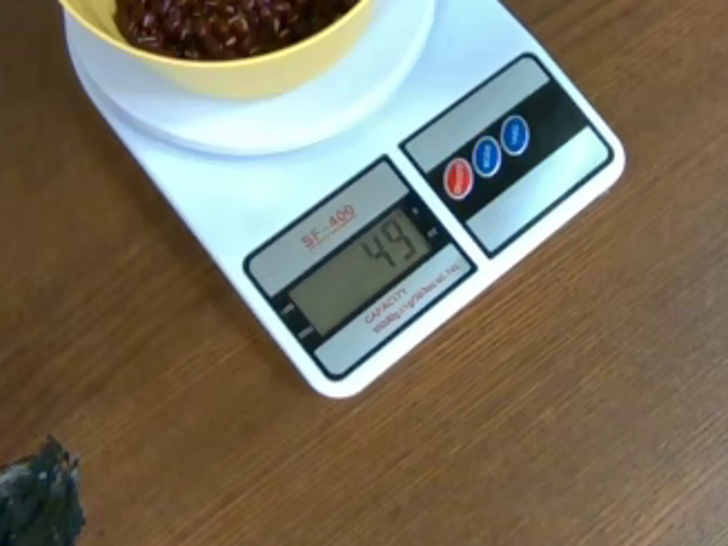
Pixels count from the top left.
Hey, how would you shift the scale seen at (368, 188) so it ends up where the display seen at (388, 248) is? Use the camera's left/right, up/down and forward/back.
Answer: 8 millimeters right, 23 millimeters down, 2 millimeters back
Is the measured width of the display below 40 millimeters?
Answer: Yes
